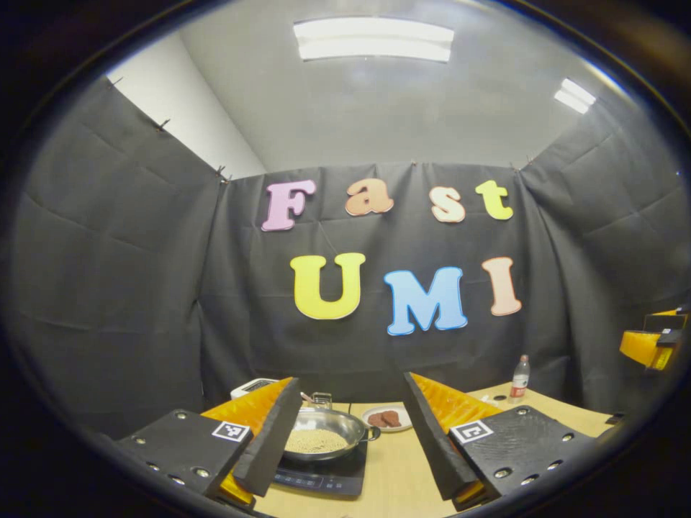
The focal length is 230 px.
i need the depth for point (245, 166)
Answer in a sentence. The distance from the camera to point (245, 166) is 2.33 m.
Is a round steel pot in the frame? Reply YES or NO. YES.
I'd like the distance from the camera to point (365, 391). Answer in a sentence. The distance between the lens and point (365, 391) is 0.89 m.
